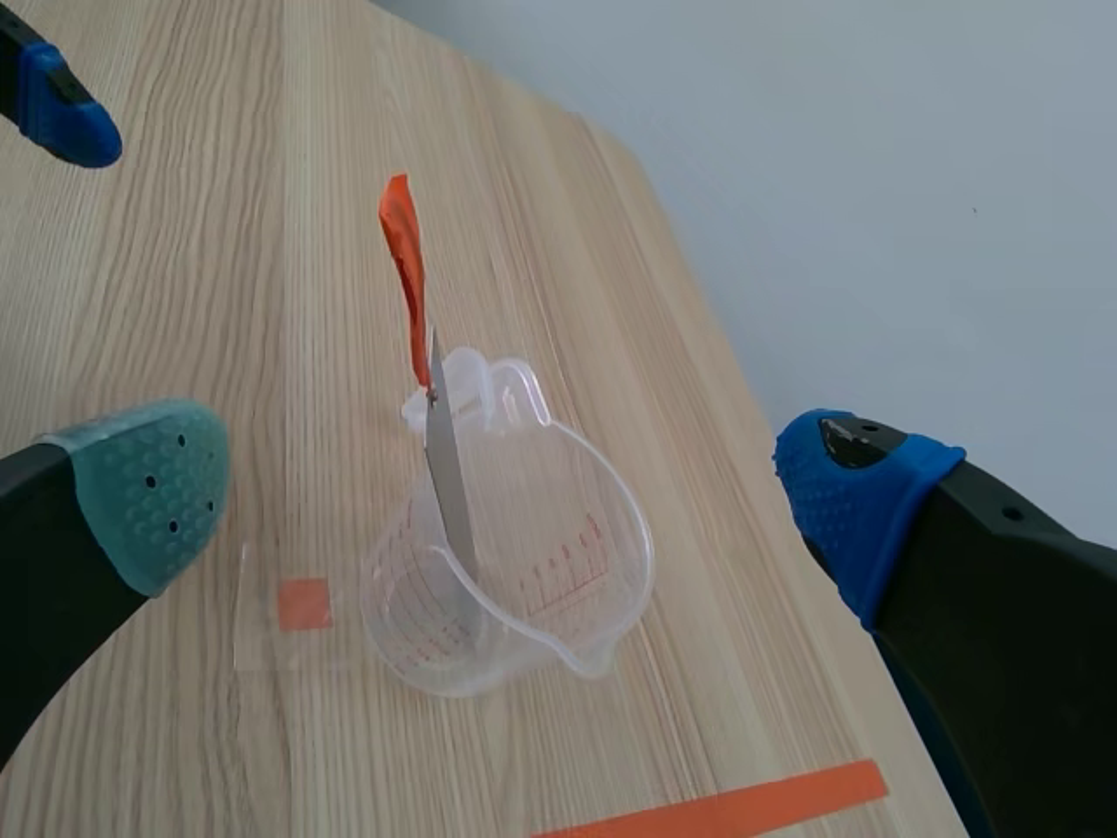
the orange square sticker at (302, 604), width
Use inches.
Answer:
Approximately 0.7 inches.
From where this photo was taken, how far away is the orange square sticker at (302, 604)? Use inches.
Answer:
I'd estimate 10.3 inches.
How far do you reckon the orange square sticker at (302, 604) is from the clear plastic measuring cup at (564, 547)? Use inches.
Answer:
approx 4.1 inches
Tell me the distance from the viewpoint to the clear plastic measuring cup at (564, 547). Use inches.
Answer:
I'd estimate 11.0 inches.
